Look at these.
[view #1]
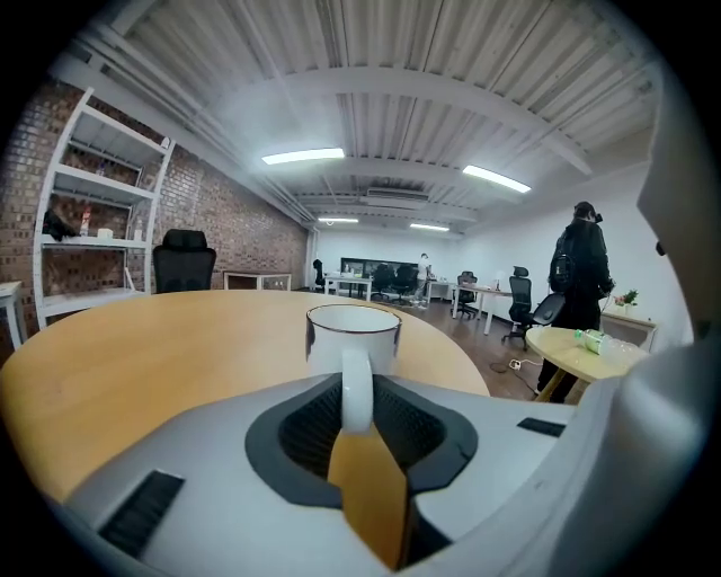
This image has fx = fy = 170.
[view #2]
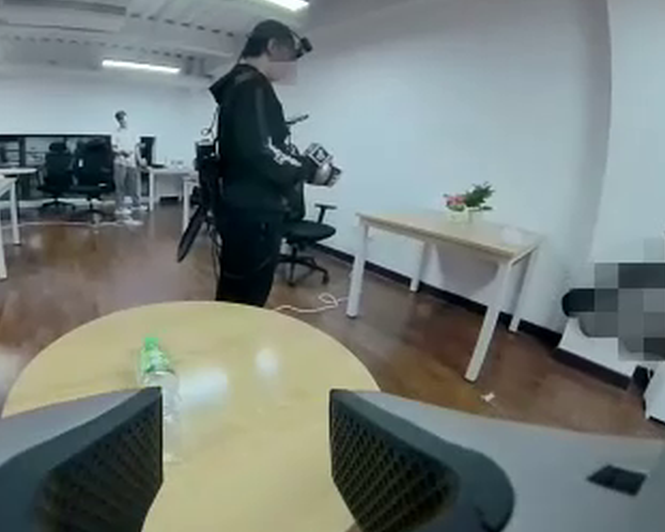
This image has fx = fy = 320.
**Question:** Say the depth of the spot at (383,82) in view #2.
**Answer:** 2.78 m

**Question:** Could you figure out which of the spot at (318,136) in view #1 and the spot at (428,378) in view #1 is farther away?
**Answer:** the spot at (318,136) in view #1

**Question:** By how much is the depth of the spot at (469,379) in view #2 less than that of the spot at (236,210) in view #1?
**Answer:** 0.63 m

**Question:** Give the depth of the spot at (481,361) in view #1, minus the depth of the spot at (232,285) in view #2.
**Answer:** 0.29 m

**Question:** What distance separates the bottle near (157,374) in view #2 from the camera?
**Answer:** 0.39 m

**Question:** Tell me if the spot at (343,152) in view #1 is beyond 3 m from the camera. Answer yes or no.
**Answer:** no

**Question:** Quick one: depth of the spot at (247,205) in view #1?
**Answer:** 2.73 m

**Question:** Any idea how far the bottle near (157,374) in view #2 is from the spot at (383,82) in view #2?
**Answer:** 3.11 m

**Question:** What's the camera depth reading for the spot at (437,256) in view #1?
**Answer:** 5.53 m

